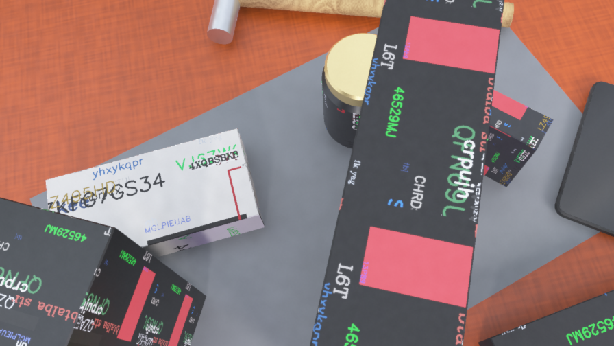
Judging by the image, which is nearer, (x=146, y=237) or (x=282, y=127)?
(x=146, y=237)

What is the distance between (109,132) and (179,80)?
88mm

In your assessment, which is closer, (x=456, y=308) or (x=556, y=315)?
(x=456, y=308)

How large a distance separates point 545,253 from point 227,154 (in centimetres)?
29.3

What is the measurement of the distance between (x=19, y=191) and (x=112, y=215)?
125 mm

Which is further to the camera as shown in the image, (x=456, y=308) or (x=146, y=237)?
(x=146, y=237)

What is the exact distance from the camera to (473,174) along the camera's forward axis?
0.720 feet

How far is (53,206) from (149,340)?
0.180 m

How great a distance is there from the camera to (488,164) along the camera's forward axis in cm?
48.9

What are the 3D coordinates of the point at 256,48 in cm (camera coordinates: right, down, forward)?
(-5.3, -13.1, 57.9)

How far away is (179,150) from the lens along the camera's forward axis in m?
0.495

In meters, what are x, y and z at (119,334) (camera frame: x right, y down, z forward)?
(-0.109, 0.094, 0.321)

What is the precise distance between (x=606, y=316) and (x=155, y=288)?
1.103 ft

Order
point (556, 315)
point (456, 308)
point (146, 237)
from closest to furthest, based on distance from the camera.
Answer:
1. point (456, 308)
2. point (556, 315)
3. point (146, 237)

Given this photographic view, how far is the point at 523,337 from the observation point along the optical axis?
42.0 centimetres

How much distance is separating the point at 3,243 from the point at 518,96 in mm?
458

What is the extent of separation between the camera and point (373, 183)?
220 millimetres

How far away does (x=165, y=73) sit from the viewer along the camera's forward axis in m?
0.574

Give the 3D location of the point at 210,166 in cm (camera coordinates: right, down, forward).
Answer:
(-8.6, -0.6, 48.7)

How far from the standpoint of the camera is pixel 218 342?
0.468 m

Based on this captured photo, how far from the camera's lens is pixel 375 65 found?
241 mm

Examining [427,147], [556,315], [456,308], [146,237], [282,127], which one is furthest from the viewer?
[282,127]

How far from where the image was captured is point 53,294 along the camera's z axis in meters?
0.273
